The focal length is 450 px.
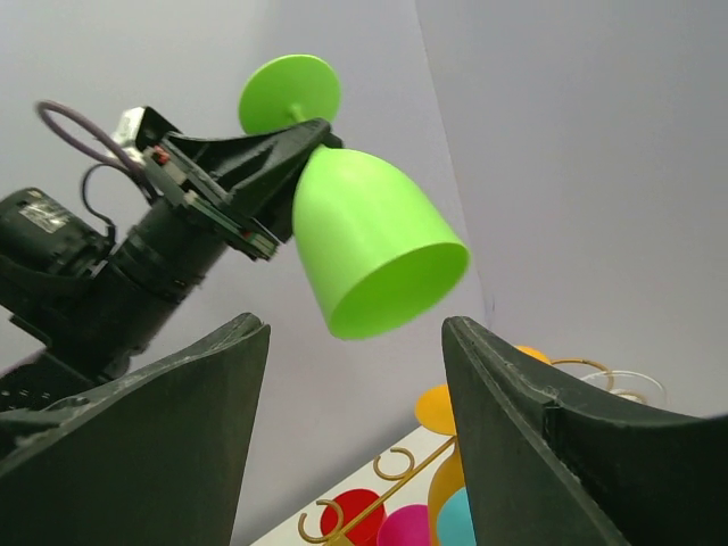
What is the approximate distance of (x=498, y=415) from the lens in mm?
92

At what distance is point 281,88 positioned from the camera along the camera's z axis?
0.938 feet

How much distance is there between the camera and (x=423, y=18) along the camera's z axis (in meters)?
0.823

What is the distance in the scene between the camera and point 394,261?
19.6 centimetres

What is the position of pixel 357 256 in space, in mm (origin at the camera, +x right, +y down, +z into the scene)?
(-1, -6, 203)

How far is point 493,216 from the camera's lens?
0.885 m

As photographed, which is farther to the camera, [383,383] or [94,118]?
[383,383]

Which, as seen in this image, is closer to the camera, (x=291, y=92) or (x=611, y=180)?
(x=291, y=92)

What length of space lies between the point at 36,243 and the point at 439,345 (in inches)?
31.55

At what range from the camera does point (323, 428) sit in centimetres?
83.2

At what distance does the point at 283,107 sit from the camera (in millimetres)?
294

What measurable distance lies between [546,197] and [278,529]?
2.417ft

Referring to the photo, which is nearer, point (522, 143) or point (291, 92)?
point (291, 92)

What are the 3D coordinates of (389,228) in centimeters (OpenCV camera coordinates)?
(1.3, -1.9, 20.5)

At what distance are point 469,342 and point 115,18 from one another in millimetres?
679

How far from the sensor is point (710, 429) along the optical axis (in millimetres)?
41

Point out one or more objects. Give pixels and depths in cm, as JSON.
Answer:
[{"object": "bowl", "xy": [370, 256], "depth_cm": 19.9}]

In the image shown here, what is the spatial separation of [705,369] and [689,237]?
0.209 m
